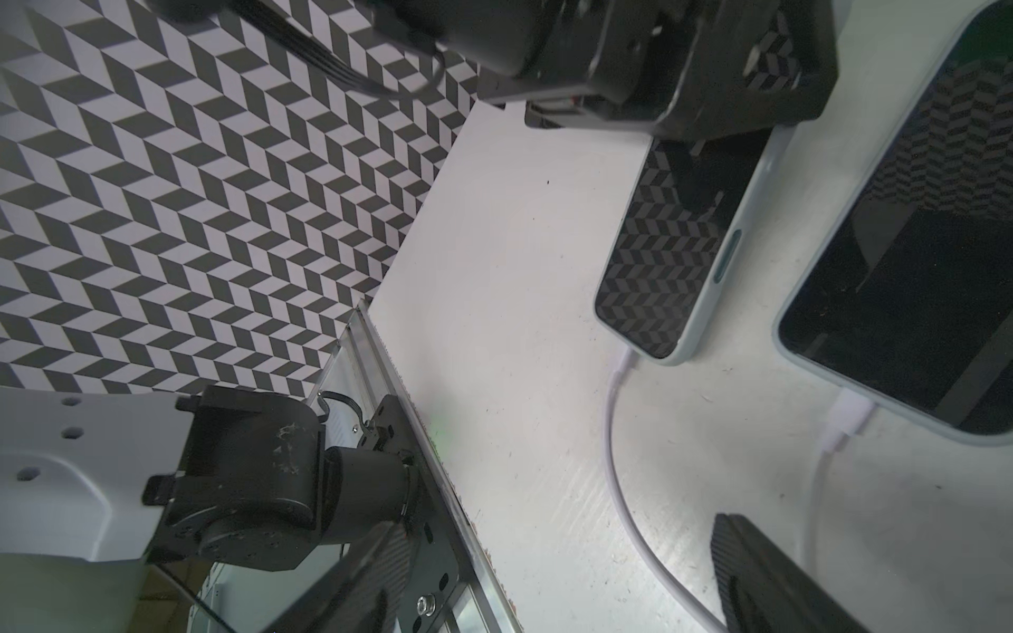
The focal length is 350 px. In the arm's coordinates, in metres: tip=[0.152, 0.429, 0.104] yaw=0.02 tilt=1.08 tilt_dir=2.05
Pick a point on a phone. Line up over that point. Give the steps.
Phone: at (685, 247)
Going straight down, the gripper lands at: (664, 521)
Gap right in the image ≈ 0.037 m
Gap up in the image ≈ 0.114 m
Image right, in the arm's axes = (cos(yaw), sin(yaw)) = (cos(0.02), sin(0.02)) = (1.000, 0.020)
Image up, in the arm's axes = (-sin(yaw), cos(yaw)) = (-0.020, 1.000)
Move = gap right · image right + gap up · image up = 0.037 · (1.000, 0.020) + 0.114 · (-0.020, 1.000) = (0.035, 0.115) m
Goal = tip + move = (0.152, 0.429) + (0.035, 0.115) = (0.187, 0.544) m
Distance to move = √(0.035² + 0.115²) = 0.120 m
Already lined up (within 0.02 m)? 0.120 ≥ 0.02, so no
